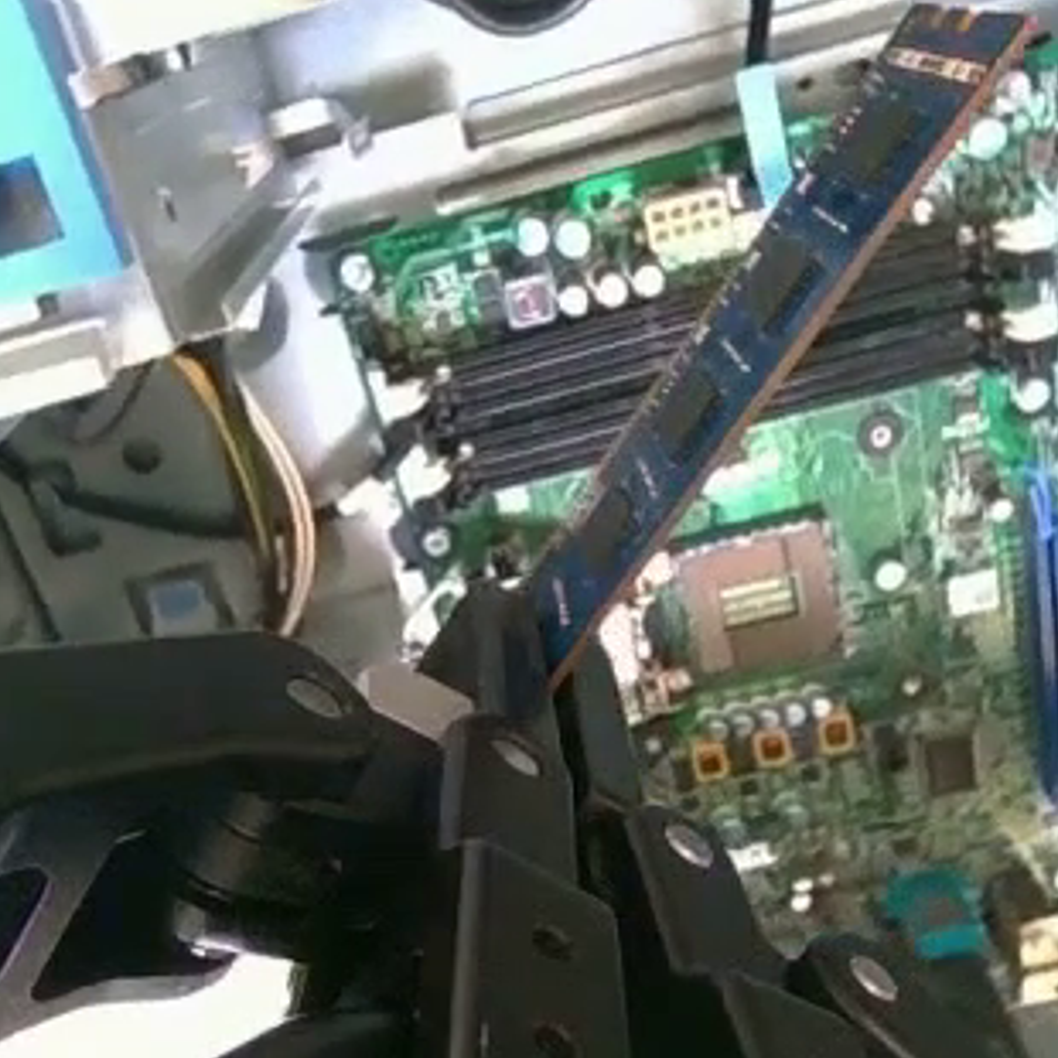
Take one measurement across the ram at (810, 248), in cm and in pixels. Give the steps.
True size: about 7.7 cm
Edges: (540, 628), (979, 11)
Size in the image = sqrt((979 - 540)^2 + (628 - 11)^2) = 757 px
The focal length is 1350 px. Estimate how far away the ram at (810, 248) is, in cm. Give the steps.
Depth = focal length * true size / size in the image = 1350 * 7.7 / 757 = 13.7 cm
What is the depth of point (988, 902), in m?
0.41
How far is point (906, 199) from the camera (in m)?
0.13
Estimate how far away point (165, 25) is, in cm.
17.3
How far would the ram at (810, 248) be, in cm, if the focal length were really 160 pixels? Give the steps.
Depth = focal length * true size / size in the image = 160 * 7.7 / 757 = 1.6 cm
